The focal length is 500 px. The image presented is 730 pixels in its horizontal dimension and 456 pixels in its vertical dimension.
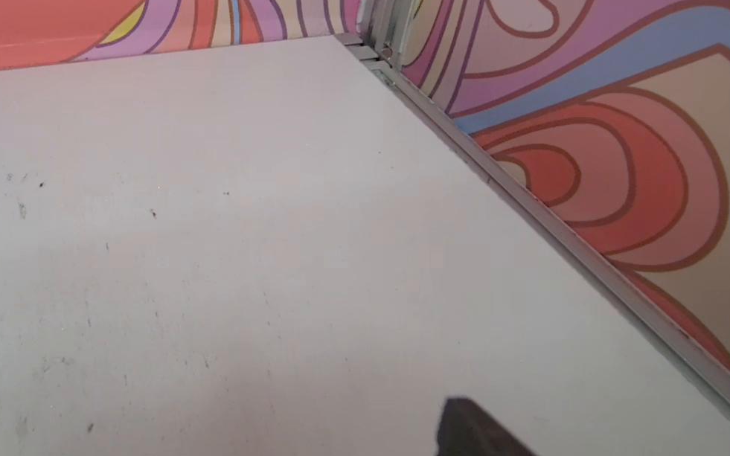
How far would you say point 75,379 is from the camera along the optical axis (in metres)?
0.192

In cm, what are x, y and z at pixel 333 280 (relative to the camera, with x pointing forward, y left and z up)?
(26.4, 1.8, -2.4)

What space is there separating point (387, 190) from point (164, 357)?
16.5 cm

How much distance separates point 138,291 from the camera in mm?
228

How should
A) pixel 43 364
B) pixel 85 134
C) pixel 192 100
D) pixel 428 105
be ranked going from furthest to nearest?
pixel 428 105 → pixel 192 100 → pixel 85 134 → pixel 43 364

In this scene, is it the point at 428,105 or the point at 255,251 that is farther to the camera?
the point at 428,105

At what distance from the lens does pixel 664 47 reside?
0.328 metres

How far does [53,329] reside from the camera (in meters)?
0.202

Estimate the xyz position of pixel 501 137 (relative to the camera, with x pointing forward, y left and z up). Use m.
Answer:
(0.440, -0.101, 0.069)

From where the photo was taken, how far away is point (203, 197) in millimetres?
282

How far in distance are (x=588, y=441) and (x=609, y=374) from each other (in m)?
0.036

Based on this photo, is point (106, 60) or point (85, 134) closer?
point (85, 134)

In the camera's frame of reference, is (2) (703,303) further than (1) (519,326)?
Yes

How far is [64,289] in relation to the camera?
0.217 meters

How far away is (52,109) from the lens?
305 mm

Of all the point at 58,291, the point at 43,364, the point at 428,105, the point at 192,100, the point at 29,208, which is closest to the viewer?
the point at 43,364

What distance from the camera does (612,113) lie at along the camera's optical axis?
1.186ft

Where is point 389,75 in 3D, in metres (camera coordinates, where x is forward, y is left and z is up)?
(0.471, -0.021, 0.130)

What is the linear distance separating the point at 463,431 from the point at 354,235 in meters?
0.191

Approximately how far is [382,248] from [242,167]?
0.312ft

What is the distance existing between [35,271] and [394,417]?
0.174m

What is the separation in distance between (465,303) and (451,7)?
276 mm

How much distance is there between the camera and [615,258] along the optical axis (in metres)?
0.387
